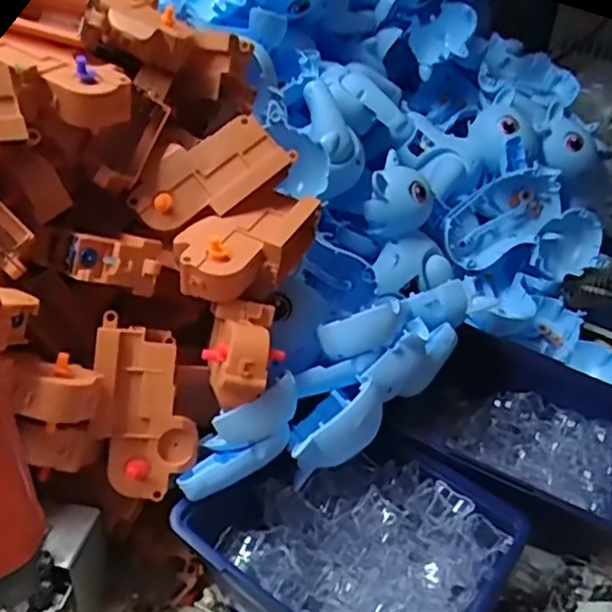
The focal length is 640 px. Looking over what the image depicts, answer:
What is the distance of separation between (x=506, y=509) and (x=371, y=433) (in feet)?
0.327

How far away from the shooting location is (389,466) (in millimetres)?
412

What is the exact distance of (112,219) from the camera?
396mm

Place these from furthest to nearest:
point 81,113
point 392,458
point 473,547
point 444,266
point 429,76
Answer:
point 429,76, point 444,266, point 392,458, point 473,547, point 81,113

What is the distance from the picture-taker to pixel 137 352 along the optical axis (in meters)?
0.353

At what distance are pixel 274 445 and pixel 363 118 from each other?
311mm

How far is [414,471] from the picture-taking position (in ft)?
1.332

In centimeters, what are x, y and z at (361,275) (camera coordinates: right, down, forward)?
(4.1, -2.2, 47.3)

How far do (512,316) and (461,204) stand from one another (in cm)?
12.3

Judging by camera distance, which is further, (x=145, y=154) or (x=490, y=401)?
(x=490, y=401)

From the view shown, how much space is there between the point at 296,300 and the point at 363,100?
21.4 centimetres

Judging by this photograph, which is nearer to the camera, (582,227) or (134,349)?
(134,349)

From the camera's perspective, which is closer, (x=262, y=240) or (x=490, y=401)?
(x=262, y=240)

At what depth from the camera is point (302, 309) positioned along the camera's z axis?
42.8cm

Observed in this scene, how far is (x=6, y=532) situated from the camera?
203 mm

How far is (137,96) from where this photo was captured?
38.3cm

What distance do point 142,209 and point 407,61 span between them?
0.451 metres

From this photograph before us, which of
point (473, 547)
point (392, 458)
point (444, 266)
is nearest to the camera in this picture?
point (473, 547)

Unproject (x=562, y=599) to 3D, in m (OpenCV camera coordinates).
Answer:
(0.160, 0.183, 0.400)

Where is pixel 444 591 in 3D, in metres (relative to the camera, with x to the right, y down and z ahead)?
(0.078, 0.160, 0.360)

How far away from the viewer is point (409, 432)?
1.335ft

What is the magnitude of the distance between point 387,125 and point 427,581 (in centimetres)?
36.5

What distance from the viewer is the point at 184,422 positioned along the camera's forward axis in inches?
14.13
